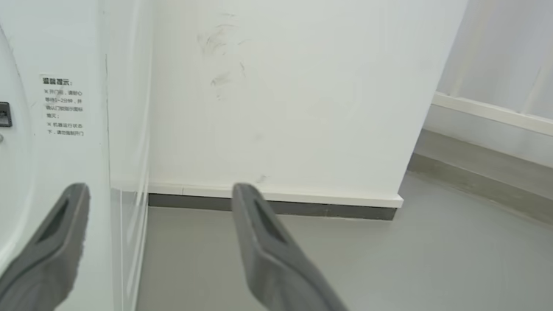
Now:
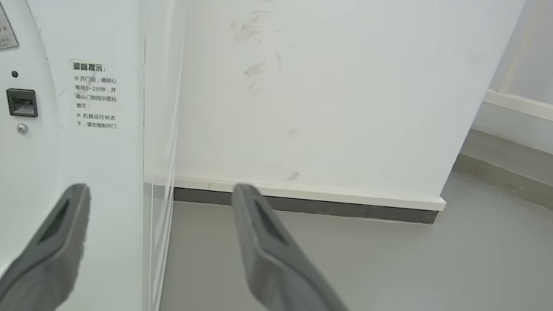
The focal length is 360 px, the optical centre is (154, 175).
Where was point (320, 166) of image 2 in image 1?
[286, 169]
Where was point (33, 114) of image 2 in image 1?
[8, 124]
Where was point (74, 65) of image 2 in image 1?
[44, 80]
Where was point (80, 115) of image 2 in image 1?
[51, 124]
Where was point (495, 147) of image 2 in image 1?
[447, 146]
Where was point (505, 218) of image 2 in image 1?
[458, 213]
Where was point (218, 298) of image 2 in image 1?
[192, 298]
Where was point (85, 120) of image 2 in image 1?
[55, 128]
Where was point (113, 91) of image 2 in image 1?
[79, 102]
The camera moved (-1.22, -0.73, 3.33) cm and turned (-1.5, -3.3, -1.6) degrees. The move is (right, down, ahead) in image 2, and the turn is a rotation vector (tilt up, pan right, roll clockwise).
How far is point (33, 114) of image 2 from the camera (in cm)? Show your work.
Same point in image 1: (8, 124)
Lens distortion: small
With the camera's turn undone = (8, 124) rotated by (1.5, 3.3, 1.6) degrees = (33, 112)
Disparity in y = 112 - 114 = -2 px, too small to triangulate
Depth: about 28.5 cm
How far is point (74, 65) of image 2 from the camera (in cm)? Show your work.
Same point in image 1: (44, 80)
Lens distortion: small
With the camera's turn undone = (44, 80) rotated by (1.5, 3.3, 1.6) degrees = (68, 69)
Disparity in x = 68 - 74 = -6 px, too small to triangulate
Depth: about 24.3 cm
